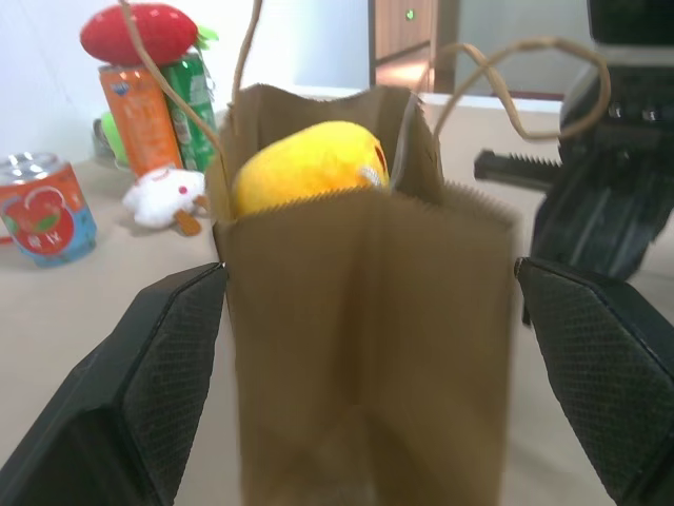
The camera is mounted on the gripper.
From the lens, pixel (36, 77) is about 0.519 meters away.
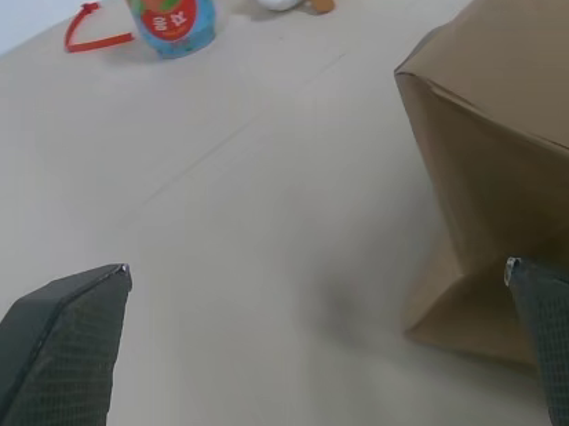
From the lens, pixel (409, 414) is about 0.153 meters away.
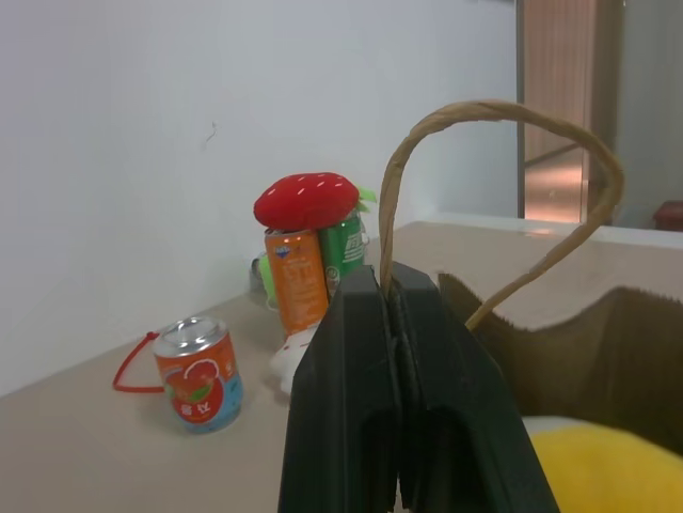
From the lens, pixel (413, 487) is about 0.065 meters away.
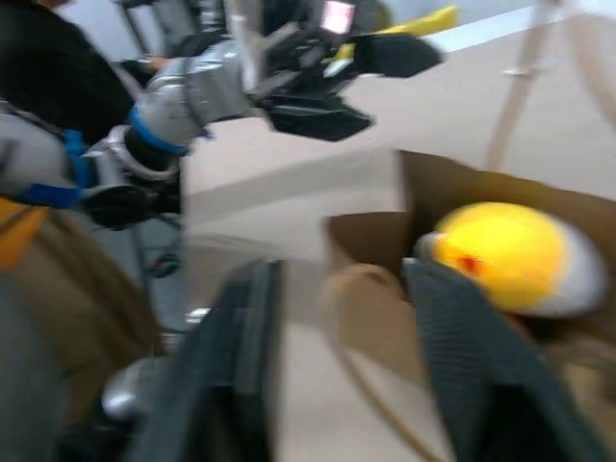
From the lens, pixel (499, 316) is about 0.073 meters away.
